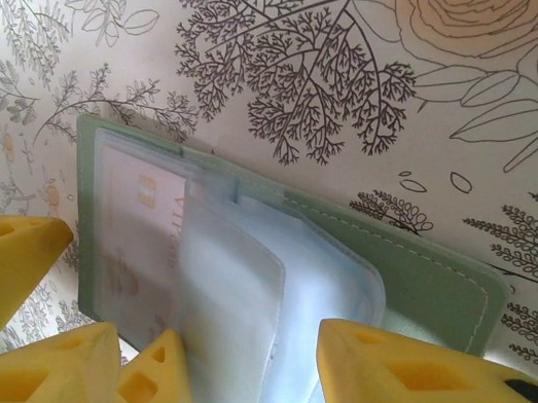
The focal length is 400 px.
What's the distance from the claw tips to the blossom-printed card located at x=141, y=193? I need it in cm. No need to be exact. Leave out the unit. 7
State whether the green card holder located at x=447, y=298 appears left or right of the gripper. right
